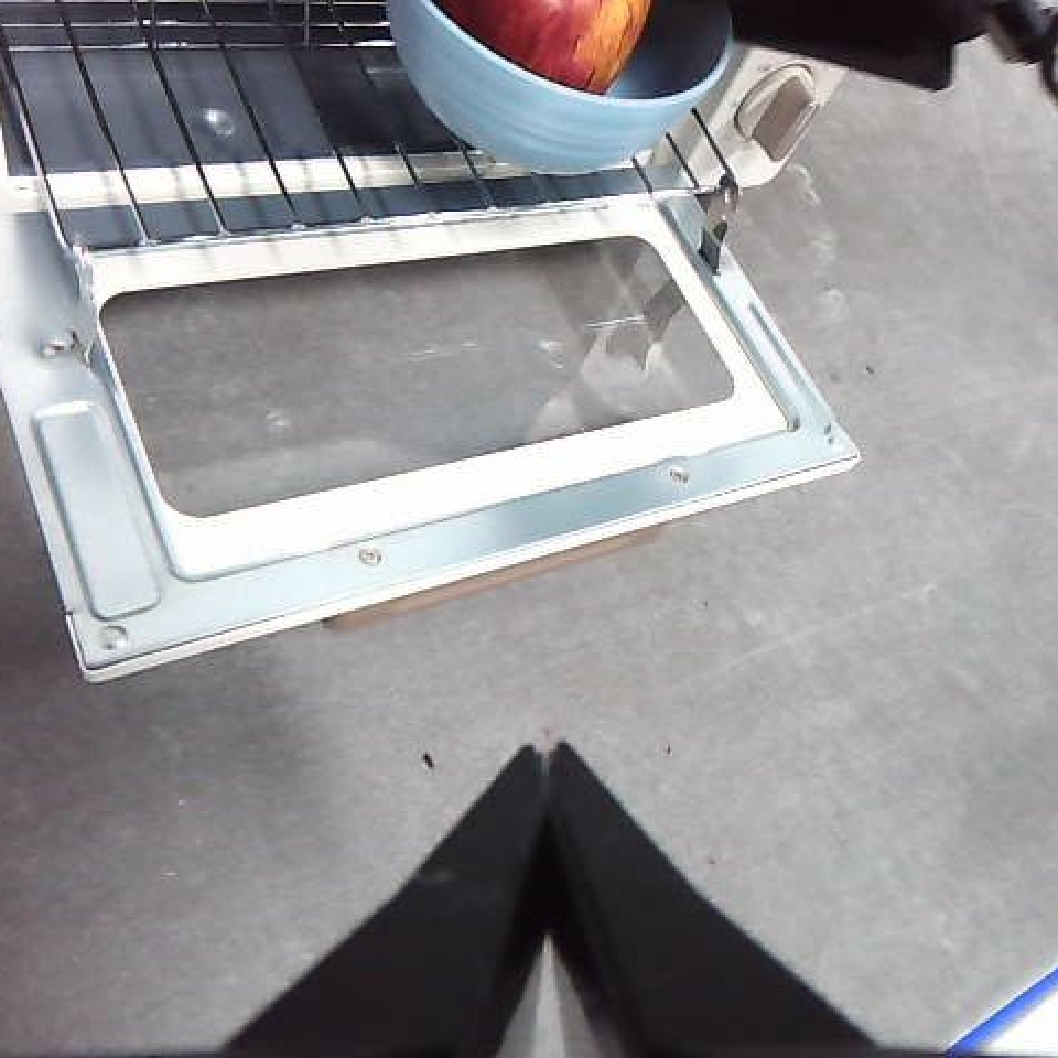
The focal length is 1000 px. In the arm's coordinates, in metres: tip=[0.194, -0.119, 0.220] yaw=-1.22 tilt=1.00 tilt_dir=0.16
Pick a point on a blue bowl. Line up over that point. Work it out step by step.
Blue bowl: at (534, 122)
Going straight down, the gripper lands at: (343, 1036)
Offset right in the picture ~ 0.014 m
Offset up in the picture ~ 0.243 m
Picture right, in the arm's axes = (cos(yaw), sin(yaw)) = (cos(-1.22), sin(-1.22)) = (0.344, -0.939)
Picture up, in the arm's axes = (-sin(yaw), cos(yaw)) = (0.939, 0.344)
Move = offset right * picture right + offset up * picture up = 0.014 * (0.344, -0.939) + 0.243 * (0.939, 0.344) = (0.233, 0.070) m
Goal = tip + move = (0.194, -0.119) + (0.233, 0.070) = (0.427, -0.049) m
Distance to move = sqrt(0.233**2 + 0.070**2) = 0.243 m
Lined up already (within 0.02 m)? 0.243 >= 0.02, so no
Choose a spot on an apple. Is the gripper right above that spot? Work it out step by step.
Apple: at (571, 42)
Going straight down, the gripper lands at: (343, 1036)
Offset right in the picture ~ 0.023 m
Offset up in the picture ~ 0.272 m
Picture right, in the arm's axes = (cos(yaw), sin(yaw)) = (cos(-1.22), sin(-1.22)) = (0.344, -0.939)
Picture up, in the arm's axes = (-sin(yaw), cos(yaw)) = (0.939, 0.344)
Move = offset right * picture right + offset up * picture up = 0.023 * (0.344, -0.939) + 0.272 * (0.939, 0.344) = (0.263, 0.072) m
Goal = tip + move = (0.194, -0.119) + (0.263, 0.072) = (0.457, -0.047) m
Distance to move = sqrt(0.263**2 + 0.072**2) = 0.273 m
Lined up (within 0.02 m)? 0.273 >= 0.02, so no
